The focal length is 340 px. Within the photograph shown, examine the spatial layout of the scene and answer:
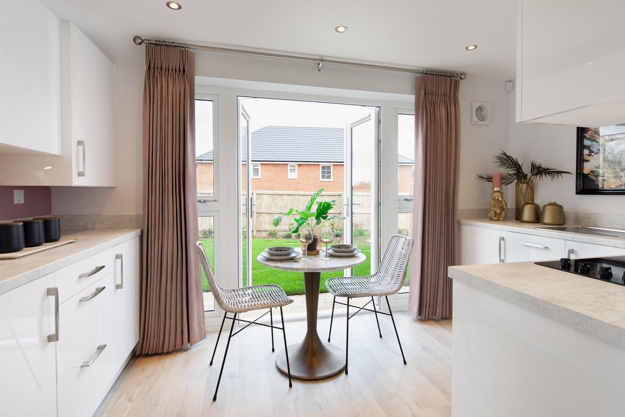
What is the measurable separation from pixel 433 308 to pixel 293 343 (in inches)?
54.2

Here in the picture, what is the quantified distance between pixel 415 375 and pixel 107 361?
6.23 ft

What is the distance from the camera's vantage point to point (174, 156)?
2.52 meters

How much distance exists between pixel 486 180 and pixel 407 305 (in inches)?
57.8

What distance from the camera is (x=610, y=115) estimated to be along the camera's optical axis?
4.07 feet

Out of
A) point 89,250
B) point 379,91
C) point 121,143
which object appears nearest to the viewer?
point 89,250

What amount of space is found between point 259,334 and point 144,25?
247cm

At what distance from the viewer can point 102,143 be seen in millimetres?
2354

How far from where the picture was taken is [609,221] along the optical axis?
2.52 meters

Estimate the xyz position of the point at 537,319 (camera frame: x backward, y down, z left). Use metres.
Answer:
(-0.90, 0.30, -0.61)

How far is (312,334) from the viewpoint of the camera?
238 cm

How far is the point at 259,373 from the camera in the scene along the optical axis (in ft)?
7.38

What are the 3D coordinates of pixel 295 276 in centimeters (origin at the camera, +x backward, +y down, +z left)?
(-585, 119, 30)

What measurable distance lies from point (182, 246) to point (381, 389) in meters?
1.71

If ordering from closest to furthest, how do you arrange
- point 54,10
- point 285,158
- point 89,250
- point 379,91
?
point 89,250 → point 54,10 → point 379,91 → point 285,158

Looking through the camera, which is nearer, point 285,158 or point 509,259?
point 509,259

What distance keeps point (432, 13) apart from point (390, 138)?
130 cm

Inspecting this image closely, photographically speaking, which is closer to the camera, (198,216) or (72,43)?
(72,43)

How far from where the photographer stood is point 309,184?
807cm

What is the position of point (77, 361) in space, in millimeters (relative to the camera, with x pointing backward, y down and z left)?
(-1566, 713, 1096)

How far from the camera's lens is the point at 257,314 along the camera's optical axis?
3291 mm

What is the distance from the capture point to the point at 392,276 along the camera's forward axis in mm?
2561

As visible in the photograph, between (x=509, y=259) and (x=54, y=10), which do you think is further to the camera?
(x=509, y=259)
